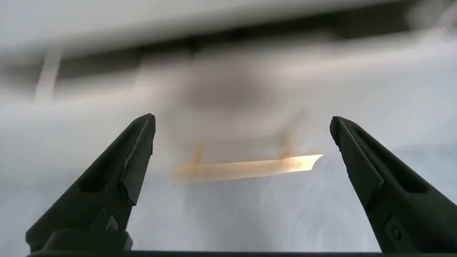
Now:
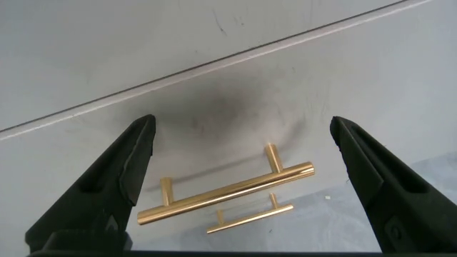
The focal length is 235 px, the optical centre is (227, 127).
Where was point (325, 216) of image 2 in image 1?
[319, 173]
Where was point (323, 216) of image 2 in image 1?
[318, 172]
